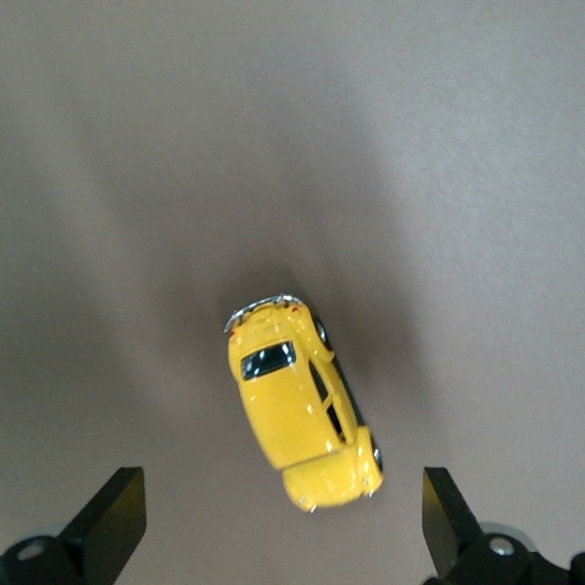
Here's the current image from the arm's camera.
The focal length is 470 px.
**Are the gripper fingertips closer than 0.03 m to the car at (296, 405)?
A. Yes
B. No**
B

